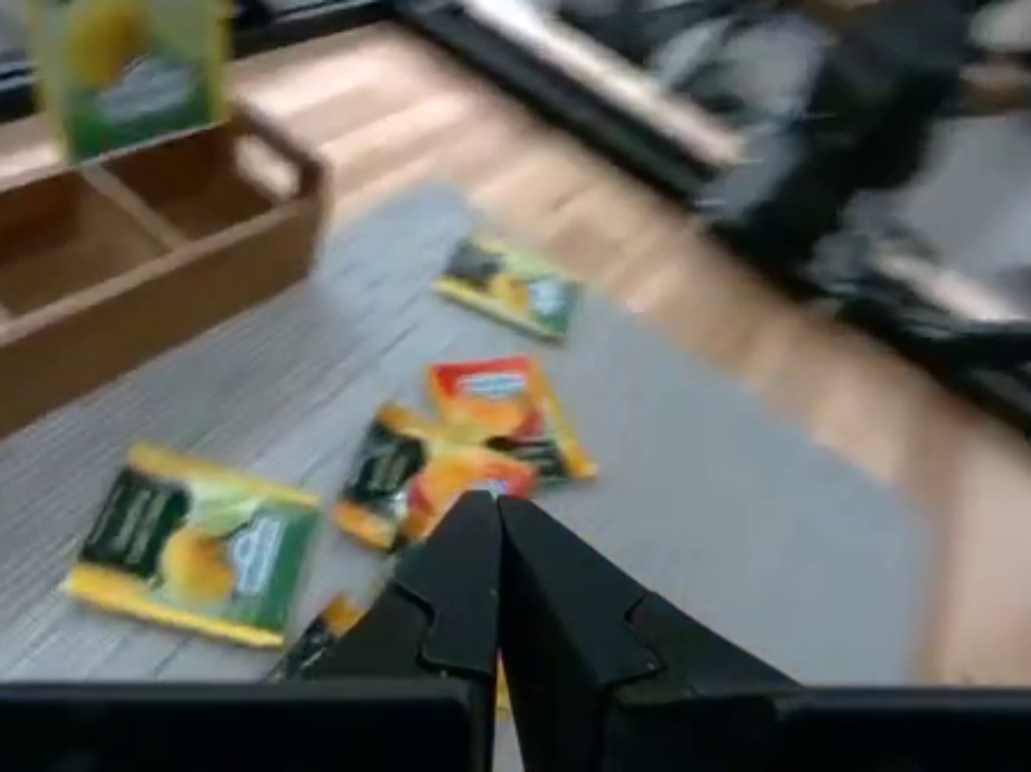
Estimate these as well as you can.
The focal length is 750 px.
Is the yellow-green sachet @ [193, 544] narrow enough for a parallel gripper with a 6 centimetres stroke? (yes/no) Answer: No
To place the yellow-green sachet @ [193, 544] at the horizontal centre of the image, should we move it left or right? Answer: Right
is the yellow-green sachet @ [193, 544] down or up from the orange sachet @ [488, 421] in the frame Answer: Down
